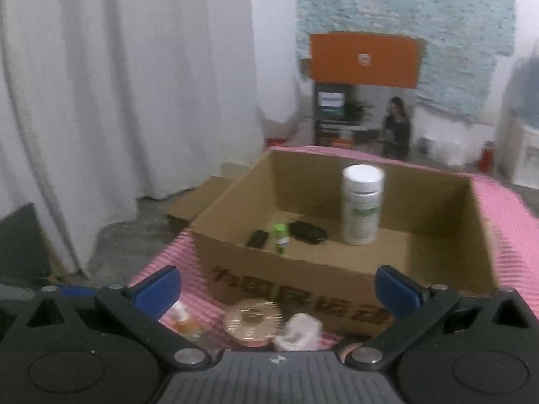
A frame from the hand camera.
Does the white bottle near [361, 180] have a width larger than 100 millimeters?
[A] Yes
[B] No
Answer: [B] No
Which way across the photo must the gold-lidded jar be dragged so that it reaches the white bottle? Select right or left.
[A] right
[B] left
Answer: [A] right
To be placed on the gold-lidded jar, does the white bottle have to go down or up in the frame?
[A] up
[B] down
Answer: [B] down
